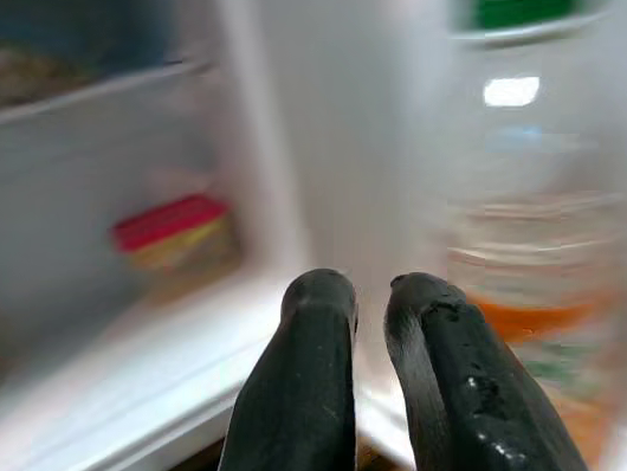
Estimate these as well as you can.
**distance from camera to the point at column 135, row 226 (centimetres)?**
Close to 45.2 cm.

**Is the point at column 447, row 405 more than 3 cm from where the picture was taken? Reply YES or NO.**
YES

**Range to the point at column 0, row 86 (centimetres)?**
Its depth is about 38.8 cm.

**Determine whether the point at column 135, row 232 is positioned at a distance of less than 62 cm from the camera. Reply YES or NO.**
YES

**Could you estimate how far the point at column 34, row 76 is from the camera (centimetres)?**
Roughly 40.2 cm.

